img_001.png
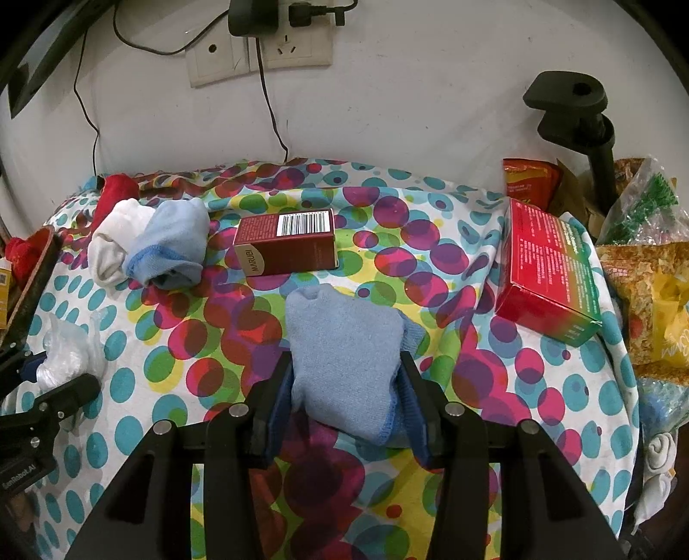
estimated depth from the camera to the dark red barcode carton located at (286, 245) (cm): 15.1
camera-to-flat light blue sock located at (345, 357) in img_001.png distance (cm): 9.5
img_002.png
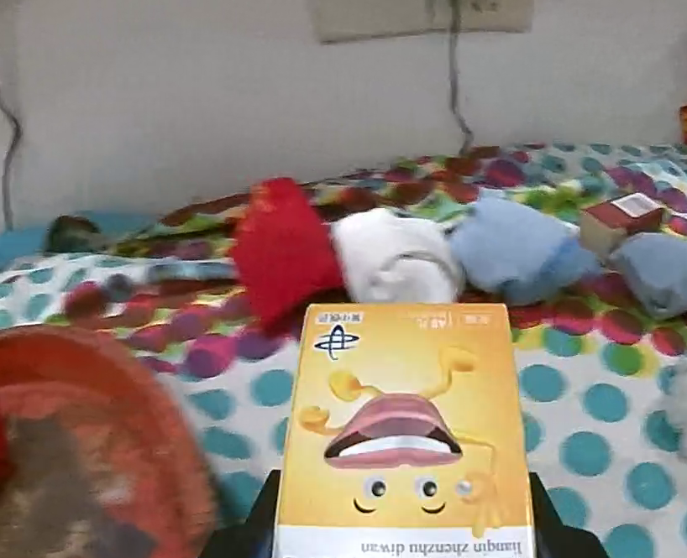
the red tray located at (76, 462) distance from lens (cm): 23.2
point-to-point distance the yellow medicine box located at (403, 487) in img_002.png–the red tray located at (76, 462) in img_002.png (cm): 21.2
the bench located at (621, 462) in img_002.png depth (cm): 19.6
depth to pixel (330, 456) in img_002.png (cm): 10.0
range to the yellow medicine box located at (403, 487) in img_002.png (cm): 9.3
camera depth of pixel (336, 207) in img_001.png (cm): 19.8
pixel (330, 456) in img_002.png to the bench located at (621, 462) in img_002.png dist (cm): 16.5
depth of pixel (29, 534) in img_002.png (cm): 19.8
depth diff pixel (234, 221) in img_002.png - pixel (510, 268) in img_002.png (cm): 11.0
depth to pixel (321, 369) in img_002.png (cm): 11.6
